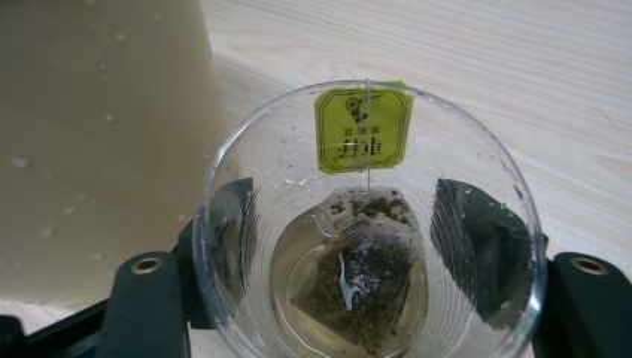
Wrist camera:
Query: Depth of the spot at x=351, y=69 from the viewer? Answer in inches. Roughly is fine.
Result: approximately 9 in
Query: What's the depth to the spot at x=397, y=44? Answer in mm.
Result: approximately 237 mm
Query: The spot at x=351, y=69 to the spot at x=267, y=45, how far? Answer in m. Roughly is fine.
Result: approximately 0.07 m
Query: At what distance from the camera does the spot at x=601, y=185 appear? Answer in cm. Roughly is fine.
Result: approximately 17 cm
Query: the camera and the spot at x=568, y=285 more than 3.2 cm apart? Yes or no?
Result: yes
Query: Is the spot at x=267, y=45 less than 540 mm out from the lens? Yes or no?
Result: yes
